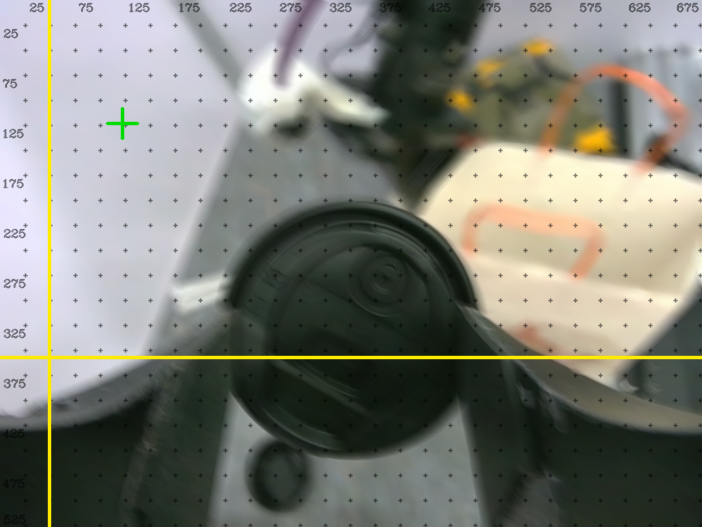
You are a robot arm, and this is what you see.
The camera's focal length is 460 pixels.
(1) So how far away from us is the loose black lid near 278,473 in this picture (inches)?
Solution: 23.8
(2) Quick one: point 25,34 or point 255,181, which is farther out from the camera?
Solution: point 255,181
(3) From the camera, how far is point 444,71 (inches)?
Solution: 10.8
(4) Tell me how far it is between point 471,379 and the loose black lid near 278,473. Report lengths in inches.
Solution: 21.6
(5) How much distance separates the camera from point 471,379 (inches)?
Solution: 5.2
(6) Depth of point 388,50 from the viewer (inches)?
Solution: 10.9
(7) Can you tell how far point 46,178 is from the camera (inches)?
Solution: 24.8
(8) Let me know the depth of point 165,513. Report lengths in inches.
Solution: 3.5
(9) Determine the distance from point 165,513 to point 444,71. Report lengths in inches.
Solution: 10.4
